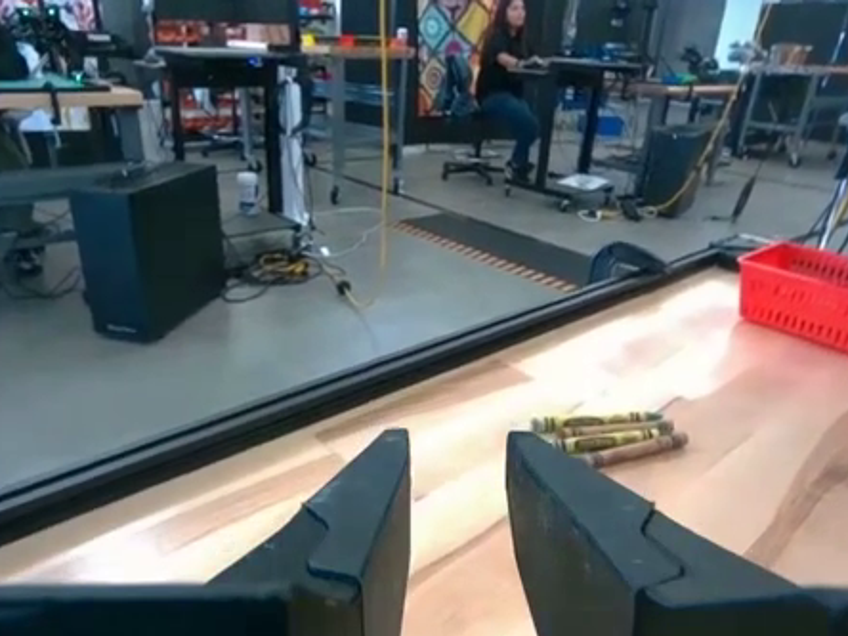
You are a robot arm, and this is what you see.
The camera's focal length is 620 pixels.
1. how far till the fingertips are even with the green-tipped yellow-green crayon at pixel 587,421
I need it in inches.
10.4 inches
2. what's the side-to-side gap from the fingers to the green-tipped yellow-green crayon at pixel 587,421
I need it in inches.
4.2 inches right
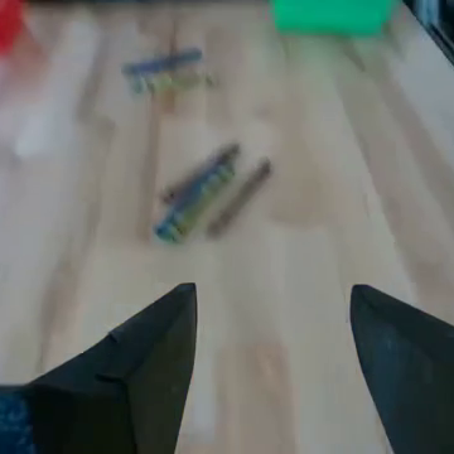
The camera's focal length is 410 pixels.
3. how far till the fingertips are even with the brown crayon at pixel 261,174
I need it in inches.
9.4 inches
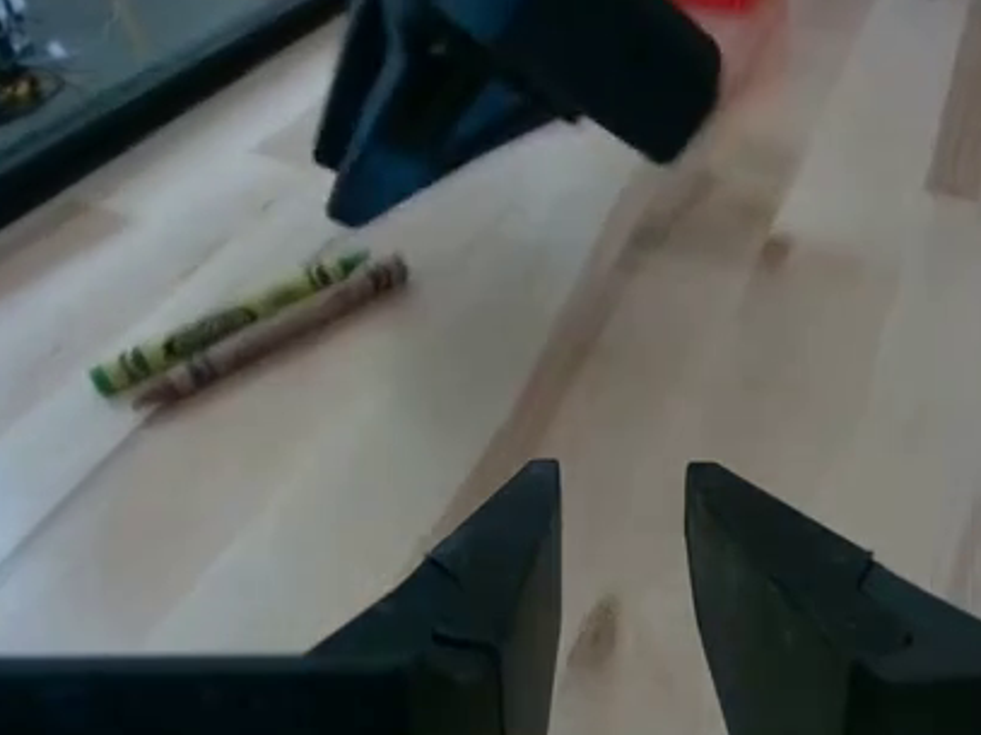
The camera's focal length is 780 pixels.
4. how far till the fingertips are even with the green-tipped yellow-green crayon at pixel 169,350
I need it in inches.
4.8 inches
